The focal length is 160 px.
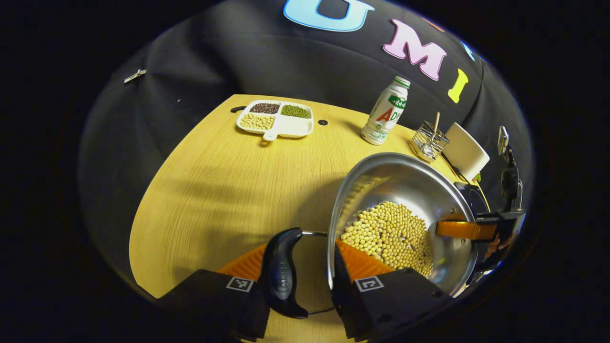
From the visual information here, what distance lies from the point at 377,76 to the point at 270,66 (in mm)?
426

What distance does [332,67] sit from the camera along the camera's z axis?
43.2 centimetres

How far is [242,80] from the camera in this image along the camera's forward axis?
1.382ft

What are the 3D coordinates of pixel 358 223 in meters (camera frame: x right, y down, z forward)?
(0.068, 0.069, 0.177)

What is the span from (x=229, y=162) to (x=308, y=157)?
0.439 ft

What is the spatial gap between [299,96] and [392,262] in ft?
2.048

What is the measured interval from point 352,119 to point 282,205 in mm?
385

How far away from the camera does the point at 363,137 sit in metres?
0.355

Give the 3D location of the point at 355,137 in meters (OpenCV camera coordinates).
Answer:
(0.125, -0.108, 0.354)

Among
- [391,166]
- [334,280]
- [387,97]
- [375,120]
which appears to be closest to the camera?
[334,280]

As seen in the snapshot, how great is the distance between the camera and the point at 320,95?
1.746 feet

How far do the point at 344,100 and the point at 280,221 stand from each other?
60.5 cm

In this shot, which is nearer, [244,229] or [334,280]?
[334,280]

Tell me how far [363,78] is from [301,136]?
0.475m

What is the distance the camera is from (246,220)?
0.542 ft

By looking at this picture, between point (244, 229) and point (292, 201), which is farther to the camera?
point (292, 201)

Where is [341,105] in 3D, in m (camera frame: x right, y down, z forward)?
(0.158, -0.340, 0.582)

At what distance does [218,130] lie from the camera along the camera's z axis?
271mm

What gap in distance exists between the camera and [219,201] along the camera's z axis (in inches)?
6.82

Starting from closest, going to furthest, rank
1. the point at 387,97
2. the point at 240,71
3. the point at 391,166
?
the point at 391,166 → the point at 387,97 → the point at 240,71

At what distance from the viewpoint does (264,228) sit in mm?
163

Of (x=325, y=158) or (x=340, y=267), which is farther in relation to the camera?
(x=325, y=158)

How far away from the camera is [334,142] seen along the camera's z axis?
0.317 m
